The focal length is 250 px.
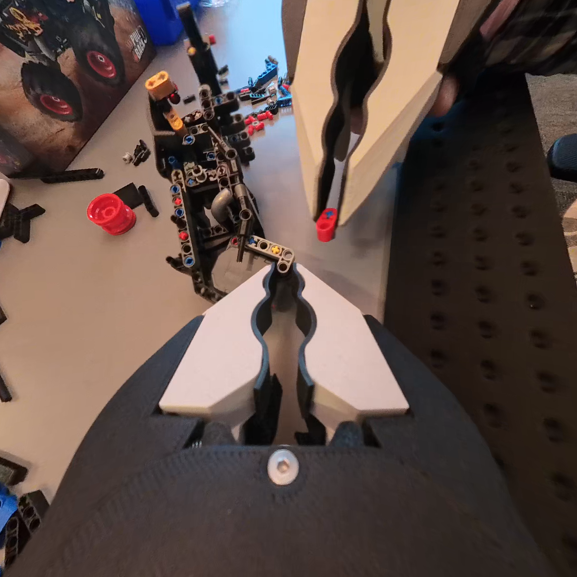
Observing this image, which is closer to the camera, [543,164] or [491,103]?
[543,164]

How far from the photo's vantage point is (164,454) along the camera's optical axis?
0.054 metres

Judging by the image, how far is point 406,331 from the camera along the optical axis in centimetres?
14.7

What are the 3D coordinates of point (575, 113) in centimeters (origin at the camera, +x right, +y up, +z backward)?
(129.6, 78.8, -117.0)

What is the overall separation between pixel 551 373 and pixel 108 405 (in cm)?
18.7

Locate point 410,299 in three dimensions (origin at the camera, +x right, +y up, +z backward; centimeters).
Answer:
(7.5, -0.7, -15.5)

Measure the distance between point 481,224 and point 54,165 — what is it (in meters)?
0.409

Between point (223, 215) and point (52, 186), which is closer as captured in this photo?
point (223, 215)

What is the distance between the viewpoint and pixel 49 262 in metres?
0.227

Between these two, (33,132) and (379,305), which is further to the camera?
(33,132)

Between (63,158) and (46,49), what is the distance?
9.8 cm

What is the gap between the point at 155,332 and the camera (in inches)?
7.28

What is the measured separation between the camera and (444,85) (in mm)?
115

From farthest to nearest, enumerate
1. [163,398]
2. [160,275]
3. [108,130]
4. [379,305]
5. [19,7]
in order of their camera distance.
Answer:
[108,130] → [19,7] → [160,275] → [379,305] → [163,398]

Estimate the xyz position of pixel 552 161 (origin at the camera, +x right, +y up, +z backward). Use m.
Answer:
(0.332, 0.159, -0.324)

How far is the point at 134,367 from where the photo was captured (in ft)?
0.573

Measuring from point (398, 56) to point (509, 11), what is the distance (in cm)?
12.9

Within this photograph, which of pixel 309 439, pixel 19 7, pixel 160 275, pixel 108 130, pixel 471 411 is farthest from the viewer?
pixel 108 130

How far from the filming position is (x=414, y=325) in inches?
5.78

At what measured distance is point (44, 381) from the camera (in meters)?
0.178

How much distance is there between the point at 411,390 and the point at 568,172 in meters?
0.435

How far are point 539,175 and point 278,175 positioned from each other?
19.6 centimetres

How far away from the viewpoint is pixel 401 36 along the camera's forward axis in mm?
100
